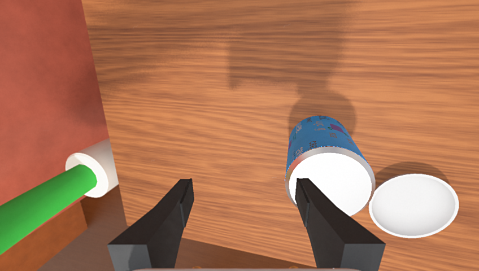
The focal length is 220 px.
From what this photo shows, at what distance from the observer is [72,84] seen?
48.1 centimetres

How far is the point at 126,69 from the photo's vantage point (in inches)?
12.66

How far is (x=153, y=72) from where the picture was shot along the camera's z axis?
0.313 metres

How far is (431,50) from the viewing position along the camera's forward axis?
0.228 meters

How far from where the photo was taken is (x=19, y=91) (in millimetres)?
390

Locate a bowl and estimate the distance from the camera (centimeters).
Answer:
(413, 206), 28.3 centimeters

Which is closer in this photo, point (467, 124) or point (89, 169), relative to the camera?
point (467, 124)

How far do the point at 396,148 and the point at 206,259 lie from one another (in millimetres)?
1501

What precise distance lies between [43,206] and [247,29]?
0.357 m

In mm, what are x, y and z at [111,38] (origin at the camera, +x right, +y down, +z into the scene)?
(-182, -138, 311)

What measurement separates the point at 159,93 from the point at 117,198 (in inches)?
56.25

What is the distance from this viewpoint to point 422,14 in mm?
220

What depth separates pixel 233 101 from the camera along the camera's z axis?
298 millimetres

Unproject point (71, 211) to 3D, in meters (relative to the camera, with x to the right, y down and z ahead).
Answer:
(-1.155, 0.518, 1.509)

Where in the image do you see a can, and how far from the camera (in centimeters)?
(329, 164), 18.2 centimeters

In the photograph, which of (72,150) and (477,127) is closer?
(477,127)

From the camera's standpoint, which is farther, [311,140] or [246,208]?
[246,208]

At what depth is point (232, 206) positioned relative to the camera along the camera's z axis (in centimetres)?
35.9

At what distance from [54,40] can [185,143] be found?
363mm
